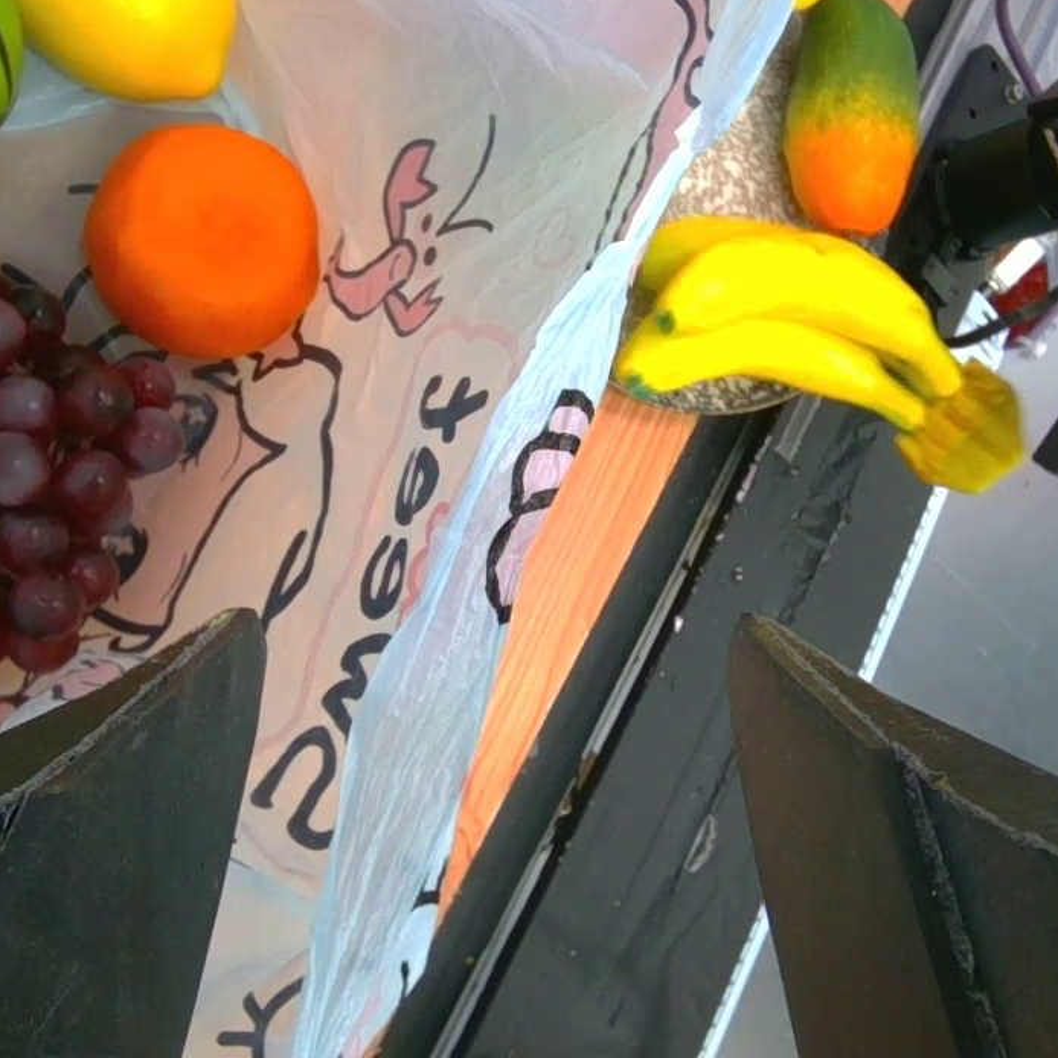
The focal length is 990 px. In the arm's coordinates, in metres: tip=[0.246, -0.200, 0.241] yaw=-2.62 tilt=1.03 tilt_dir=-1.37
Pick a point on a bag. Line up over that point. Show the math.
Bag: at (490, 95)
Spot straight below the gripper: (433, 637)
Offset right in the image ≈ 0.048 m
Offset up in the image ≈ 0.144 m
Image right, in the arm's axes = (cos(yaw), sin(yaw)) = (cos(-2.62), sin(-2.62)) = (-0.867, -0.498)
Image up, in the arm's axes = (-sin(yaw), cos(yaw)) = (0.498, -0.867)
Move = offset right · image right + offset up · image up = 0.048 · (-0.867, -0.498) + 0.144 · (0.498, -0.867) = (0.030, -0.149) m
New position = tip + move = (0.246, -0.200) + (0.030, -0.149) = (0.276, -0.349) m
Length of the move = √(0.030² + (-0.149)²) = 0.152 m
Lined up already (within 0.02 m)? 0.152 ≥ 0.02, so no
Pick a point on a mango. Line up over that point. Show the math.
Mango: at (856, 84)
Spot straight below the gripper: (433, 637)
Offset right in the image ≈ 0.276 m
Offset up in the image ≈ 0.244 m
Image right, in the arm's axes = (cos(yaw), sin(yaw)) = (cos(-2.62), sin(-2.62)) = (-0.867, -0.498)
Image up, in the arm's axes = (-sin(yaw), cos(yaw)) = (0.498, -0.867)
Move = offset right · image right + offset up · image up = 0.276 · (-0.867, -0.498) + 0.244 · (0.498, -0.867) = (-0.118, -0.349) m
New position = tip + move = (0.246, -0.200) + (-0.118, -0.349) = (0.128, -0.549) m
Length of the move = √((-0.118)² + (-0.349)²) = 0.368 m
Lined up already (within 0.02 m)? 0.368 ≥ 0.02, so no
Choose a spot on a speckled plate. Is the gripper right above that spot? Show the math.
Speckled plate: at (734, 183)
Spot straight below the gripper: (433, 637)
Offset right in the image ≈ 0.245 m
Offset up in the image ≈ 0.208 m
Image right, in the arm's axes = (cos(yaw), sin(yaw)) = (cos(-2.62), sin(-2.62)) = (-0.867, -0.498)
Image up, in the arm's axes = (-sin(yaw), cos(yaw)) = (0.498, -0.867)
Move = offset right · image right + offset up · image up = 0.245 · (-0.867, -0.498) + 0.208 · (0.498, -0.867) = (-0.109, -0.302) m
New position = tip + move = (0.246, -0.200) + (-0.109, -0.302) = (0.137, -0.502) m
Length of the move = √((-0.109)² + (-0.302)²) = 0.321 m
Lined up (within 0.02 m)? 0.321 ≥ 0.02, so no
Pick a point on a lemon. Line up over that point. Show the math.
Lemon: at (130, 23)
Spot straight below the gripper: (433, 637)
Offset right in the image ≈ -0.038 m
Offset up in the image ≈ 0.180 m
Image right, in the arm's axes = (cos(yaw), sin(yaw)) = (cos(-2.62), sin(-2.62)) = (-0.867, -0.498)
Image up, in the arm's axes = (-sin(yaw), cos(yaw)) = (0.498, -0.867)
Move = offset right · image right + offset up · image up = -0.038 · (-0.867, -0.498) + 0.180 · (0.498, -0.867) = (0.123, -0.137) m
New position = tip + move = (0.246, -0.200) + (0.123, -0.137) = (0.369, -0.337) m
Length of the move = √(0.123² + (-0.137)²) = 0.184 m
Lined up already (within 0.02 m)? 0.184 ≥ 0.02, so no
